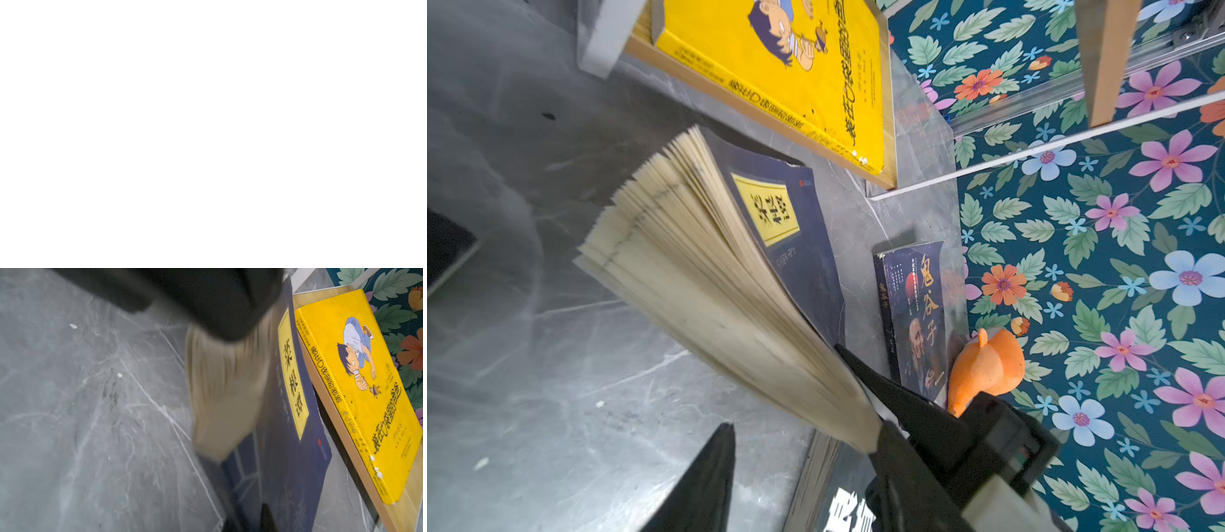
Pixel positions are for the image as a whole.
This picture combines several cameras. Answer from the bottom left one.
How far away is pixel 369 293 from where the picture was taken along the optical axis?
0.325 metres

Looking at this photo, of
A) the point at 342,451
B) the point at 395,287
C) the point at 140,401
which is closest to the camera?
the point at 140,401

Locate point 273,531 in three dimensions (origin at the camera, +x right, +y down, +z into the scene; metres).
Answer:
(0.023, 0.045, 0.067)

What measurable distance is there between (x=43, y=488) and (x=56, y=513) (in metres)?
0.014

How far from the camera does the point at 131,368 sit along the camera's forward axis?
0.153 m

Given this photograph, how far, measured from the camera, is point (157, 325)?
17.1cm

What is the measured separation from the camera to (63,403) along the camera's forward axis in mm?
133

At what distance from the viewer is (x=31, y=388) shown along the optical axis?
0.130m

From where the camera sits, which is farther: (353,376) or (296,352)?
(353,376)

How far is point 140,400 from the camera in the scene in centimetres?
14.9

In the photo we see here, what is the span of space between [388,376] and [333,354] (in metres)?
0.112

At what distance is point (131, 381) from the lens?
151 mm

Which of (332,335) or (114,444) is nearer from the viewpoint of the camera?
(114,444)

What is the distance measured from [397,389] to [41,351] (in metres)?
0.360

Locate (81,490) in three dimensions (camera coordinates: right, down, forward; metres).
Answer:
(-0.072, 0.049, 0.124)

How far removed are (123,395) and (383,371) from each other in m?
0.290

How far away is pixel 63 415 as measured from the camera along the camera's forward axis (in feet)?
0.432
